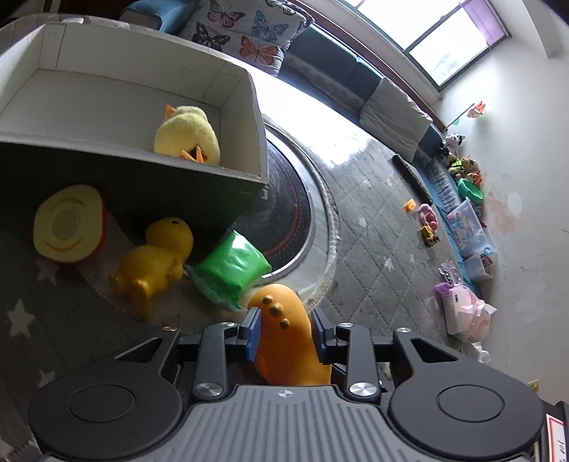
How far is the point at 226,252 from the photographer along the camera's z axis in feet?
0.628

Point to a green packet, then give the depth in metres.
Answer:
(231,270), 0.183 metres

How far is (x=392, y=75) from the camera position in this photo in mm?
1807

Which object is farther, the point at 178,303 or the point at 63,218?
the point at 178,303

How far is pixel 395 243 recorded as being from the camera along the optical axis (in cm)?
40.3

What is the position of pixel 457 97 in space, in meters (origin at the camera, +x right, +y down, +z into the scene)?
(1.834, -1.633, 2.051)

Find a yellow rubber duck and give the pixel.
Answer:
(153, 263)

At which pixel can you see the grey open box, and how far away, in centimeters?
(228, 89), 27.6 centimeters

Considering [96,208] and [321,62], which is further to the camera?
[321,62]

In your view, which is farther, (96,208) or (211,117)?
(211,117)

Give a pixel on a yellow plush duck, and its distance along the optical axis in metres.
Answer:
(187,133), 0.186 metres

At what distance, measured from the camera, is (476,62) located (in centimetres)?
181.0

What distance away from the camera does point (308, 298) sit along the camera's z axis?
0.249 meters

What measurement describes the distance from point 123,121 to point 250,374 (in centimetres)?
26.2

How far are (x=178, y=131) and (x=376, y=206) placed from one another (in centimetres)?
33.6

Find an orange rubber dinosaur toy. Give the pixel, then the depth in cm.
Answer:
[285, 334], 15.0 cm

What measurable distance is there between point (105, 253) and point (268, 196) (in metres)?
0.180

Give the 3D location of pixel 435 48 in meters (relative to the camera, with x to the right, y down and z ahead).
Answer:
(1.577, -2.139, 1.859)

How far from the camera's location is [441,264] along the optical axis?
19.24 inches

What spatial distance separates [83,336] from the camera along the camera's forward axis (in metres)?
0.125

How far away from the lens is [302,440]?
1.77 inches

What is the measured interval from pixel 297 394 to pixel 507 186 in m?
2.410
